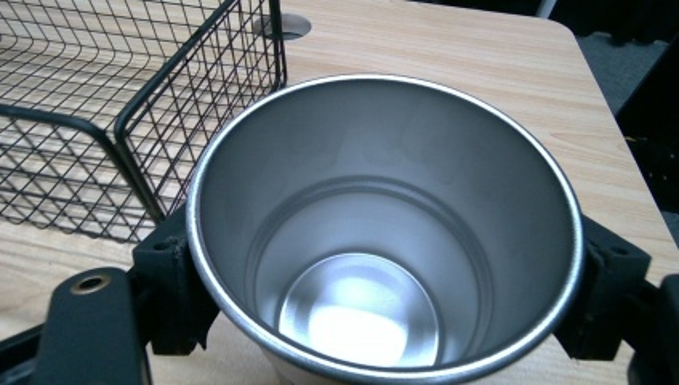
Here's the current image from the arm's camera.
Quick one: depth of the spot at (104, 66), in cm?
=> approx. 24.7 centimetres
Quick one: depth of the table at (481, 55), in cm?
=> approx. 27.6 centimetres
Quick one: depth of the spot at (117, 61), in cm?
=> approx. 25.2 centimetres
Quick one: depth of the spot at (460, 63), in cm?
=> approx. 26.8 centimetres
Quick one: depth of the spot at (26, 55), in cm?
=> approx. 25.4 centimetres
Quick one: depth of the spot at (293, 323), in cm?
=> approx. 10.3 centimetres
